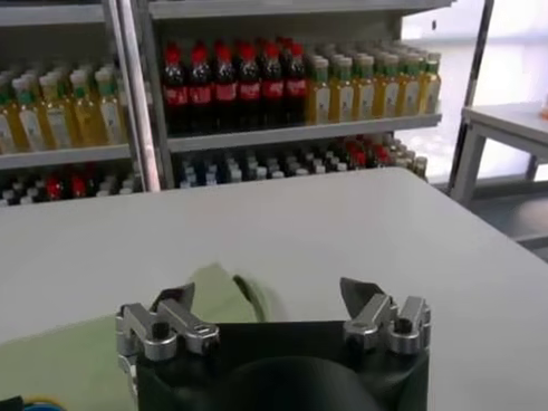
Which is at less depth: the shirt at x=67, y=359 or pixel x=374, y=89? It's the shirt at x=67, y=359.
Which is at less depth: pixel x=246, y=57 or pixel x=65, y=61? It's pixel x=246, y=57.
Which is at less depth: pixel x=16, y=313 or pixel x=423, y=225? It's pixel x=16, y=313.
